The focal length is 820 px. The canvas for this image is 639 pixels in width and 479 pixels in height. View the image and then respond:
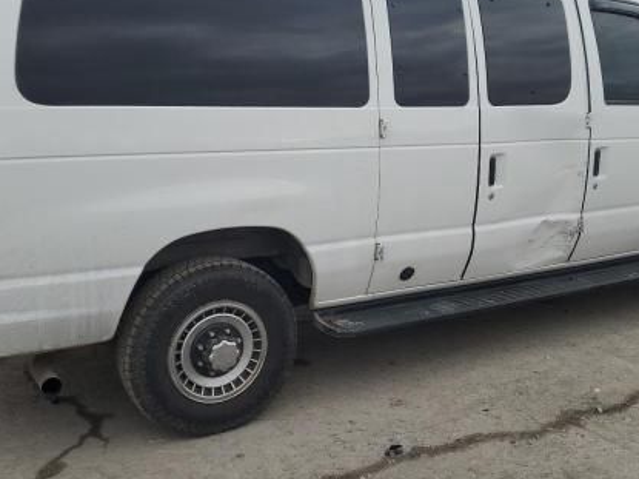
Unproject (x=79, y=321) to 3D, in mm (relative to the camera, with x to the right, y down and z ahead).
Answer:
(-998, 338, 3441)

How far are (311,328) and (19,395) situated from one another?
1881mm

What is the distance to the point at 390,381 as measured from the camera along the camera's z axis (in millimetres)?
4477

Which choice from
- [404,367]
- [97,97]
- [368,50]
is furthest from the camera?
[404,367]

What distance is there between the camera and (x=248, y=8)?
365cm

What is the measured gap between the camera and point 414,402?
4.18 m

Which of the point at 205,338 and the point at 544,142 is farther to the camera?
the point at 544,142

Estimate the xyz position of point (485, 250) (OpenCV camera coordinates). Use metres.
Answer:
(0.93, 0.06, 4.52)

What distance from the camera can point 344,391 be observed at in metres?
4.35

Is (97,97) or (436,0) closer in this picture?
(97,97)

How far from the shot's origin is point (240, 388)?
383cm

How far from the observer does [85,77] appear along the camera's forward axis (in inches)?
129

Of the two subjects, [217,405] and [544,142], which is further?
[544,142]

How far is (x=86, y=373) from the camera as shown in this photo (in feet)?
15.0

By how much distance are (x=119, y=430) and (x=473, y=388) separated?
181cm

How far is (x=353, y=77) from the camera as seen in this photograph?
12.8 ft

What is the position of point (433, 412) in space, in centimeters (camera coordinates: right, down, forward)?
(56, 85, 406)

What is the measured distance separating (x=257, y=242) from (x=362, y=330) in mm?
675

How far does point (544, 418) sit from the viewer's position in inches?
156

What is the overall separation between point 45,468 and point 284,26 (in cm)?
220

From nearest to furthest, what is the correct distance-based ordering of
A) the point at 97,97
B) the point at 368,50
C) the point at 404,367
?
the point at 97,97 → the point at 368,50 → the point at 404,367

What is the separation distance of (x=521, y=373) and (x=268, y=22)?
2359mm

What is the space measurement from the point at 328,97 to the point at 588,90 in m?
1.86
